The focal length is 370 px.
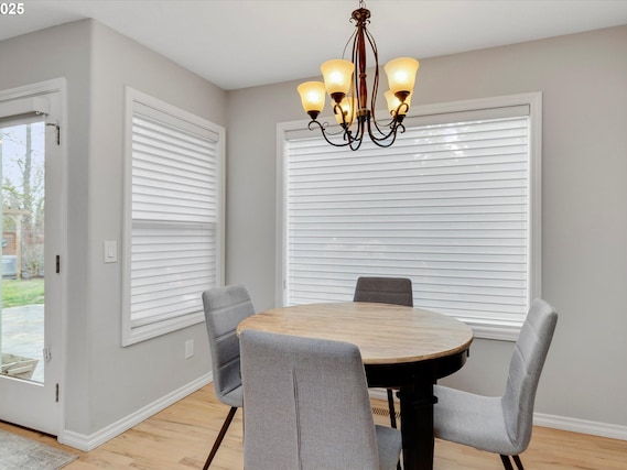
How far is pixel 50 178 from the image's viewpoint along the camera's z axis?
2329 mm

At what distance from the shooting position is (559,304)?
235 cm

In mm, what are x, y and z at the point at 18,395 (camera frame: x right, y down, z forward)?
(-1894, 1034, 2430)

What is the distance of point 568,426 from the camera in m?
2.32

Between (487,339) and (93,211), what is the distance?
8.81ft

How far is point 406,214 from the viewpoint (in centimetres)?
278

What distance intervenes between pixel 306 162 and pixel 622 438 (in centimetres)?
286

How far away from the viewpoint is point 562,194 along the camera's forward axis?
7.69ft

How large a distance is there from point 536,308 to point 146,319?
241 cm

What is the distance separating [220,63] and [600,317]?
3.17 m

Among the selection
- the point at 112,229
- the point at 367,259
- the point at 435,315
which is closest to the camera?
the point at 435,315

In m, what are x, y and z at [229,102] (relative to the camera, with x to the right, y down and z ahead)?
(-0.76, -1.21, 3.39)

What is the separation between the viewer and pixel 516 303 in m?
2.48

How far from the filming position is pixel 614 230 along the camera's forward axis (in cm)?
223

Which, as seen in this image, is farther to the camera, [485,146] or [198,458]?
[485,146]

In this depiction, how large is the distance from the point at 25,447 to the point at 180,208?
5.71 feet

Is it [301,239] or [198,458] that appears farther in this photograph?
[301,239]

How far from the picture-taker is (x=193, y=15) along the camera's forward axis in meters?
2.22

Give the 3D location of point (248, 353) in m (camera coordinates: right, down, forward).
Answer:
(-0.20, 0.37, 1.14)

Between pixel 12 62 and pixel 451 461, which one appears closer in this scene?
pixel 451 461

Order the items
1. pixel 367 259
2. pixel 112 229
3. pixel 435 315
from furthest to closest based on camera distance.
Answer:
pixel 367 259, pixel 112 229, pixel 435 315

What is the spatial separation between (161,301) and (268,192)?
122 centimetres

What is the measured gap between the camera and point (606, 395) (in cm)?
225
